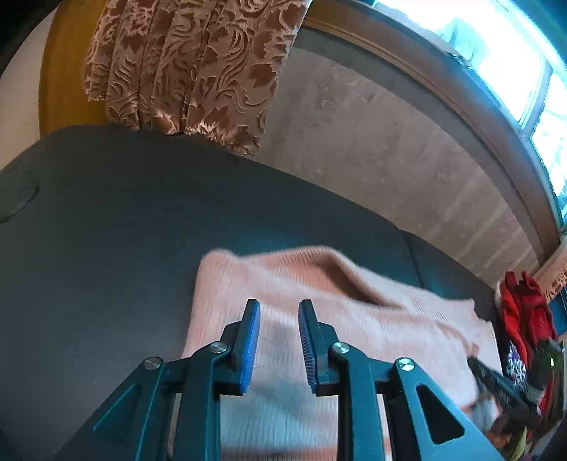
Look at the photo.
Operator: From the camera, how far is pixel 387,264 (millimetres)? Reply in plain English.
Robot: Pixel 387,264 appears at a camera distance of 316 millimeters.
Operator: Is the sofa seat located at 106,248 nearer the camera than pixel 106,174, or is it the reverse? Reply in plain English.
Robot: When the sofa seat located at 106,248 and pixel 106,174 are compared by distance to the camera, the closer is the sofa seat located at 106,248.
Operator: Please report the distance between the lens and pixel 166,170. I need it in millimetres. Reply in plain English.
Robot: From where the picture was taken, pixel 166,170 is about 280 millimeters away.
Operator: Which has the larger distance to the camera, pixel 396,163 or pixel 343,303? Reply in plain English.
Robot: Comparing pixel 343,303 and pixel 396,163, the more distant object is pixel 396,163.
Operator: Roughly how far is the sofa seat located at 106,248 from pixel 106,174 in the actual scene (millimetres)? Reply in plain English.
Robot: The estimated distance from pixel 106,174 to the sofa seat located at 106,248 is 143 millimeters.
